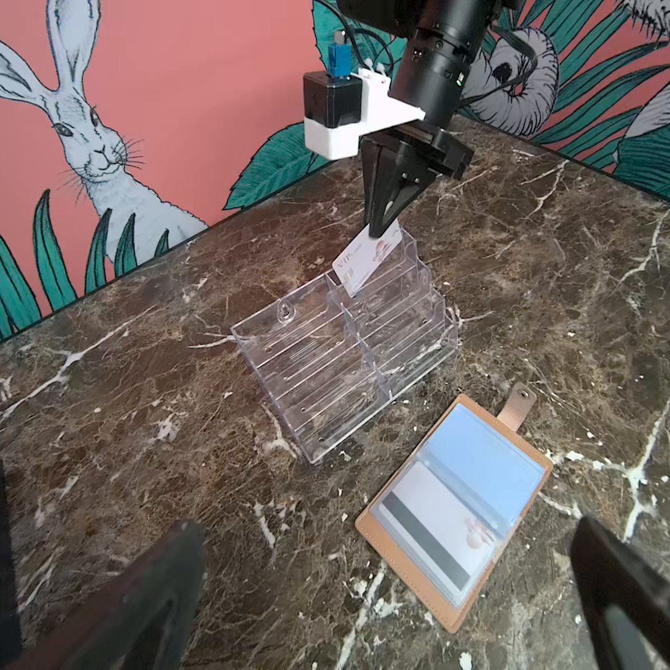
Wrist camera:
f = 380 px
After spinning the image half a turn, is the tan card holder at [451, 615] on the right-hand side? No
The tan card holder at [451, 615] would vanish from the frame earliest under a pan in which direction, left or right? Left
